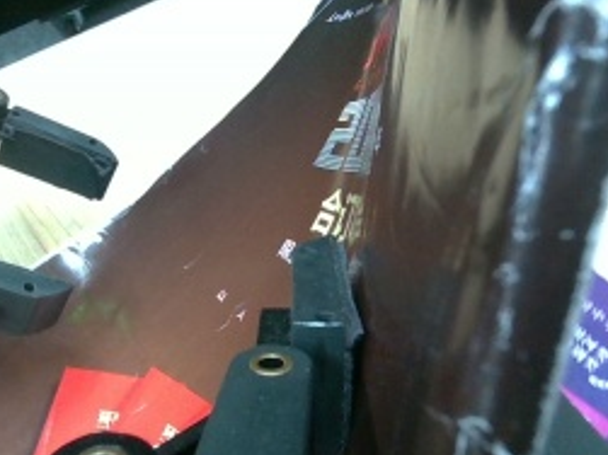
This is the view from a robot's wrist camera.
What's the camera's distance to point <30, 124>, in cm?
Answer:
approx. 19.0 centimetres
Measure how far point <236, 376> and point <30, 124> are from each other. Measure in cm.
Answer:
approx. 16.0 centimetres
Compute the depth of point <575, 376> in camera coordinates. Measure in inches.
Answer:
approx. 6.4 inches
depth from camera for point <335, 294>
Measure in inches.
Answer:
approx. 3.5 inches
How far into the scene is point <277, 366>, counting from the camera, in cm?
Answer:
approx. 7.4 centimetres
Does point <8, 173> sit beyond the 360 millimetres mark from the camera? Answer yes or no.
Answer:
no
